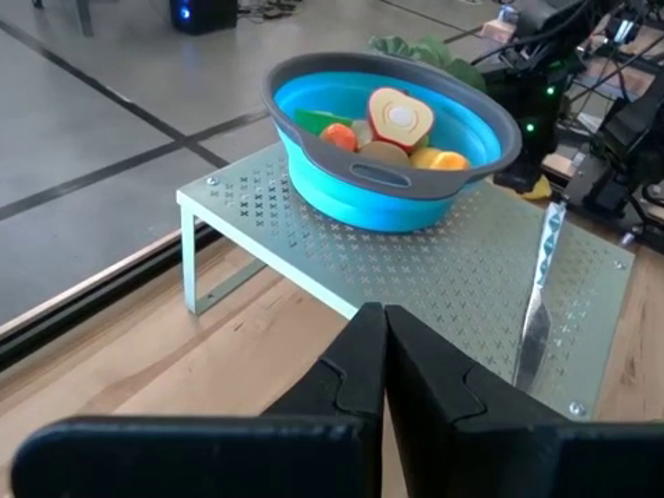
the perforated matt metal rack at (475, 278) depth (from camera)	33cm
the perforated matt metal rack at (475, 278) ↔ the surface at (277, 51) distance	339cm
the surface at (51, 109) observed depth	226cm
the surface at (87, 46) depth value	287cm
the surface at (422, 89) camera depth	41cm
